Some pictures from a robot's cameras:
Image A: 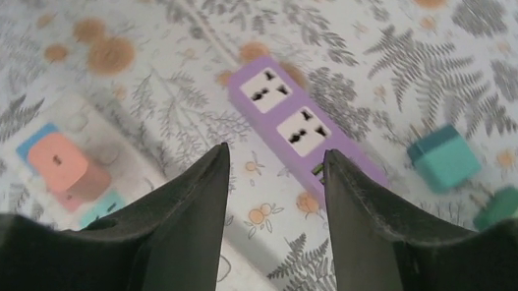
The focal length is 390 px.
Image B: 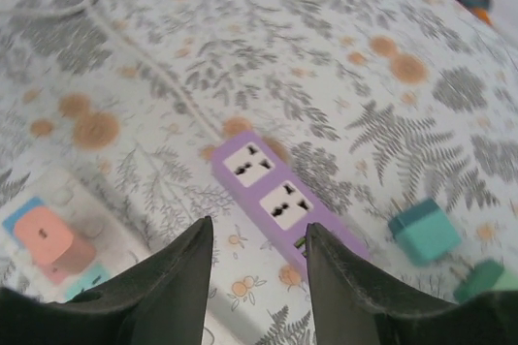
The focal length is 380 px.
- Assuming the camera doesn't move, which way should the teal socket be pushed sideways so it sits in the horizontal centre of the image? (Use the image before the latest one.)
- Left.
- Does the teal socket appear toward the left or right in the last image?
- Right.
